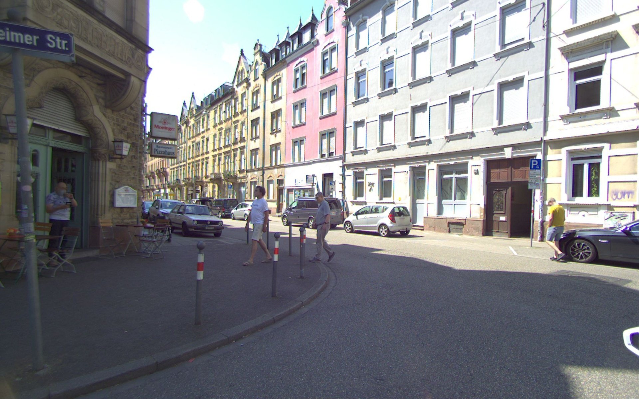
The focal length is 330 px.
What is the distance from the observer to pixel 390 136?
70.7ft

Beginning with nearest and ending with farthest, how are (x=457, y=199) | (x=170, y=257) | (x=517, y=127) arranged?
(x=170, y=257), (x=517, y=127), (x=457, y=199)

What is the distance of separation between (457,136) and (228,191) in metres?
26.9

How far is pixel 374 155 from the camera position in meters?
22.7

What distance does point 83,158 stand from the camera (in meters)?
8.34

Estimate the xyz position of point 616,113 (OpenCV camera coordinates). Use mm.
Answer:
(11360, -3286, 12632)

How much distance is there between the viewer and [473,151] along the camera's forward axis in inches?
672

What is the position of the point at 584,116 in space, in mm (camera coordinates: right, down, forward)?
(10764, -3347, 13424)

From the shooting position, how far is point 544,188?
14522 mm

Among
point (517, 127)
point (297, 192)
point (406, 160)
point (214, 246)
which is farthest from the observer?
point (297, 192)

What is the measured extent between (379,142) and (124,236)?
56.2ft

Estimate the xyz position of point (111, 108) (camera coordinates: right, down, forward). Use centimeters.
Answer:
(-555, -238, 867)

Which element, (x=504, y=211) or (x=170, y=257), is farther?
(x=504, y=211)

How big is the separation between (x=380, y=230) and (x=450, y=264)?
26.4 feet

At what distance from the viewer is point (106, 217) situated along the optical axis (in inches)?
332

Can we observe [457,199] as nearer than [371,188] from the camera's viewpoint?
Yes

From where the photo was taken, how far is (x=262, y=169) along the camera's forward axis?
36087 millimetres

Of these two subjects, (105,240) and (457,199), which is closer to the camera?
(105,240)

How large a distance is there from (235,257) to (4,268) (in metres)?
4.41

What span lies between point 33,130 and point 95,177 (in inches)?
60.9

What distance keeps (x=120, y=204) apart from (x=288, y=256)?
4852mm

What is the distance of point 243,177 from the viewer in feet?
131

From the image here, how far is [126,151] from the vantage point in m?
9.30
